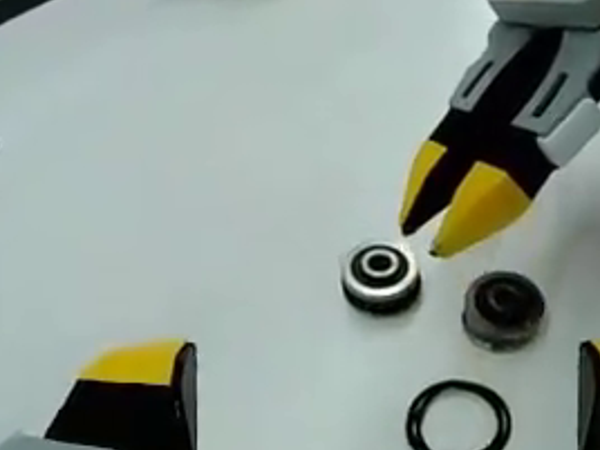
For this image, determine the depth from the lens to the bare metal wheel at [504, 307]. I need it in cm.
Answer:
22.0
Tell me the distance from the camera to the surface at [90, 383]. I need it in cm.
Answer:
9.4
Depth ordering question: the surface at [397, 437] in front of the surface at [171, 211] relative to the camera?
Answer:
Yep.
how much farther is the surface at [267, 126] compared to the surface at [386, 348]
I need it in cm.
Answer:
17.0
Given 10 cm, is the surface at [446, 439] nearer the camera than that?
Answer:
Nope.
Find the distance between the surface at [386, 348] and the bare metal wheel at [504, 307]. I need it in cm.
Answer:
6.4
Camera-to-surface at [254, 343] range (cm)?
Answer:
25.3
